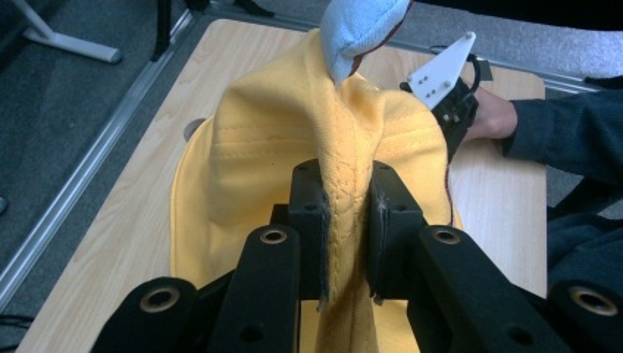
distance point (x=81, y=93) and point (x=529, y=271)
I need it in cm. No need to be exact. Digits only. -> 169
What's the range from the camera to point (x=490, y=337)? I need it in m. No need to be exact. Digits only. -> 0.05
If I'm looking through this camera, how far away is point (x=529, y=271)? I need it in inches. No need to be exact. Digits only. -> 15
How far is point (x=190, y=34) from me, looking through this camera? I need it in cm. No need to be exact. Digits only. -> 152
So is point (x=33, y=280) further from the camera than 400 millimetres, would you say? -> Yes
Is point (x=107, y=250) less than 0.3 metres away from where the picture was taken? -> No
